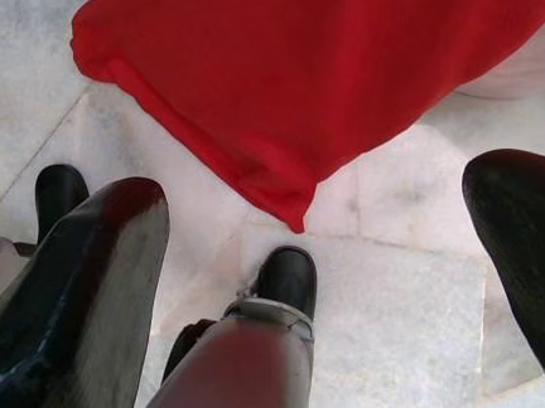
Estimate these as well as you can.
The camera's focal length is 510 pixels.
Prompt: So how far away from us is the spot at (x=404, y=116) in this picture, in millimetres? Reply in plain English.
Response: The spot at (x=404, y=116) sits 398 millimetres from the camera.

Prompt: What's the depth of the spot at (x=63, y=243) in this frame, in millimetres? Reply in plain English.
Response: From where the picture was taken, the spot at (x=63, y=243) is about 68 millimetres away.

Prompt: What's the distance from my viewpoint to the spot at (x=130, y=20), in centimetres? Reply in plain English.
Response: In this image, the depth of the spot at (x=130, y=20) is roughly 49.2 centimetres.

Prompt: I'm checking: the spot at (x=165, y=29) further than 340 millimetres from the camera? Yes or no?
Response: yes

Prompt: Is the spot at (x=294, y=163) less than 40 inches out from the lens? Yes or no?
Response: yes

